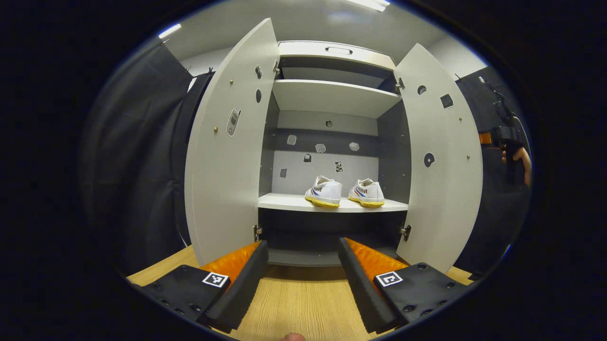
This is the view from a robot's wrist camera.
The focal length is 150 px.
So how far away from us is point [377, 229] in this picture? The camera is 60.6 centimeters from point [377, 229].
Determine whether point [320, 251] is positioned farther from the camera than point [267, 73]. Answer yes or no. Yes
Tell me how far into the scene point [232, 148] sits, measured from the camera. It's 22.9 centimeters away.
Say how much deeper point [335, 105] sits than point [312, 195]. Depth difference is 15.6 centimeters.
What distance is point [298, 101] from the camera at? 58.2 centimeters.
